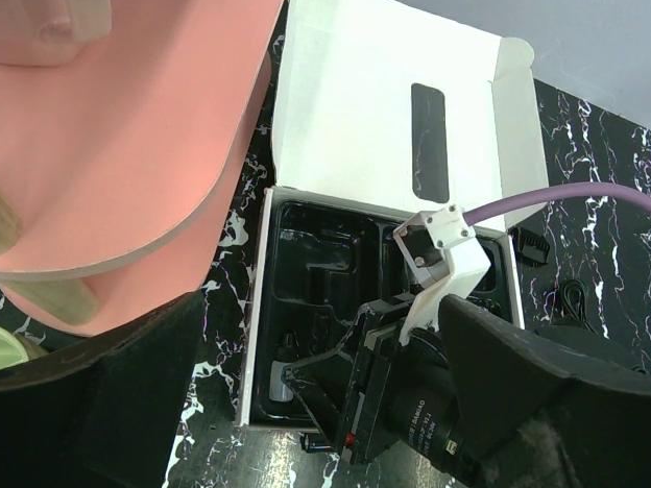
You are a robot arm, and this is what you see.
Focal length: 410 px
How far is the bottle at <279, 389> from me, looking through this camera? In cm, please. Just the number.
32.3

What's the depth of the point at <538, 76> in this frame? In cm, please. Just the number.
66.3

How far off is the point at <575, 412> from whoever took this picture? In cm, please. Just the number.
6.8

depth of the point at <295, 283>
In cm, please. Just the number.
40.4

